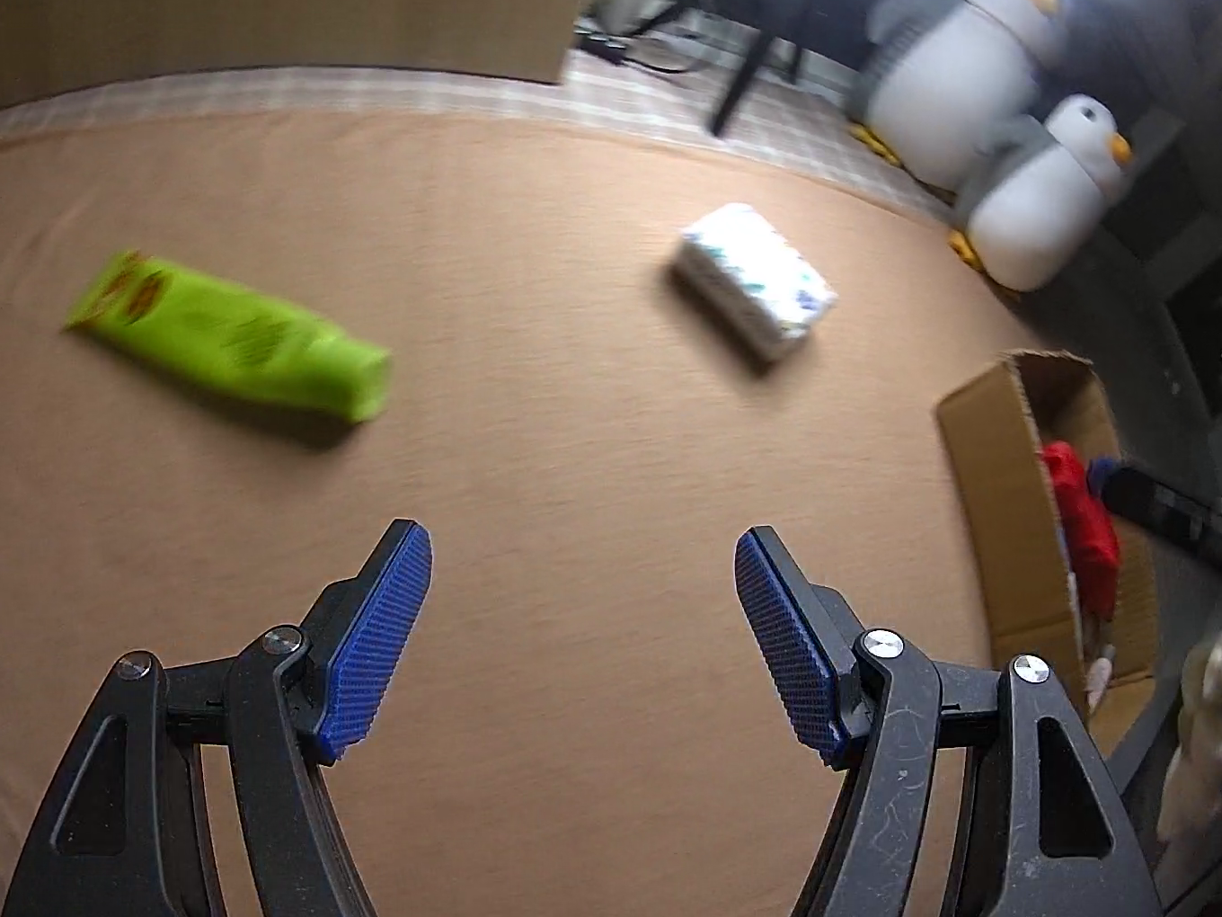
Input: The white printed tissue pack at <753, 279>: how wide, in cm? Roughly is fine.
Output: 8 cm
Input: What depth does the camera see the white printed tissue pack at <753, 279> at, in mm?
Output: 249 mm
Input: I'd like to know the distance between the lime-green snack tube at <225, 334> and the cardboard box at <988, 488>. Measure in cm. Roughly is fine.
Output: 38 cm
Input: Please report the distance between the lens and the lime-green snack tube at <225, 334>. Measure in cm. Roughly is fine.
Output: 18 cm
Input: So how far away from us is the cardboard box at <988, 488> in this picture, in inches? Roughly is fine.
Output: 10 in
